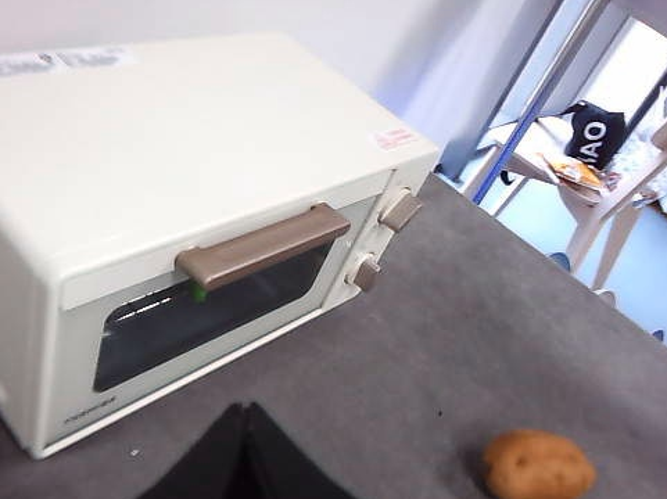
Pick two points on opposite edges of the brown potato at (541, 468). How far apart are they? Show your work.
Actual size ≈ 8.9 cm
Opposite edges: (487, 468), (594, 468)
Size in the image = 594 - 487 = 107 px
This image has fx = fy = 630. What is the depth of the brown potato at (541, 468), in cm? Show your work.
Distance from the camera = focal length × actual size / size in the image = 630 × 8.9 / 107 = 52.4 cm
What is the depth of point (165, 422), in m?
0.51
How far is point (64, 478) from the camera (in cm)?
45.4
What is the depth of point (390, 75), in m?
1.19
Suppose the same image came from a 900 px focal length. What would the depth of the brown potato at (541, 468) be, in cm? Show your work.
Distance from the camera = focal length × actual size / size in the image = 900 × 8.9 / 107 = 74.9 cm
